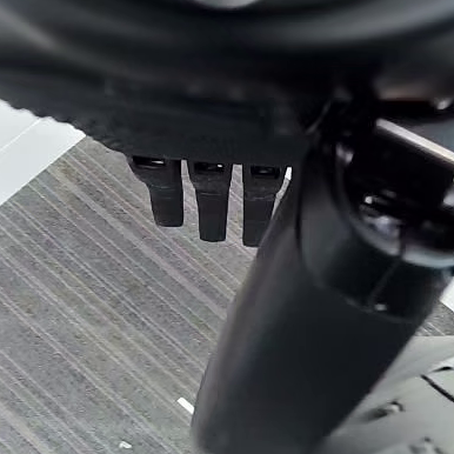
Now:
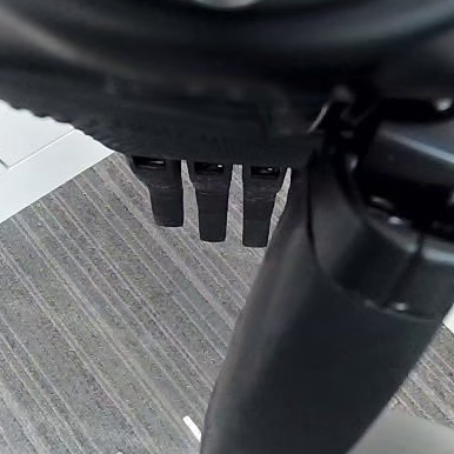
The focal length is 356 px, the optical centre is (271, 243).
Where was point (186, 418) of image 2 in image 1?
[181, 399]
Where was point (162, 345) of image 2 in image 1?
[147, 335]
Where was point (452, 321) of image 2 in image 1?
hidden
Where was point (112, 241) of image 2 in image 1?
[79, 241]
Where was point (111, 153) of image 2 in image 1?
[63, 153]
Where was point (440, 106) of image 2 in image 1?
on the gripper
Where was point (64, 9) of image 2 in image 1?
on the gripper
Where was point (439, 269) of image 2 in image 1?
on the gripper
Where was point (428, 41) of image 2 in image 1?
on the gripper
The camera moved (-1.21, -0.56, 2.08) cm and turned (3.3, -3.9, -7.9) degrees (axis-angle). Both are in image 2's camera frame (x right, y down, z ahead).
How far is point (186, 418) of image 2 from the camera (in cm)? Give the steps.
Same point in image 1: (181, 399)
Lens distortion: small
With the camera's turn undone = (181, 399) rotated by (-3.3, 3.9, 7.9) degrees = (182, 409)
Parallax in y = 409 - 418 = -9 px, too small to triangulate
Depth ≈ 59.1 cm
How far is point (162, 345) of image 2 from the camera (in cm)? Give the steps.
Same point in image 1: (147, 335)
Lens distortion: small
With the camera's turn undone = (147, 335) rotated by (-3.3, 3.9, 7.9) degrees = (159, 339)
Parallax in y = 339 - 345 = -6 px, too small to triangulate
Depth ≈ 62.3 cm
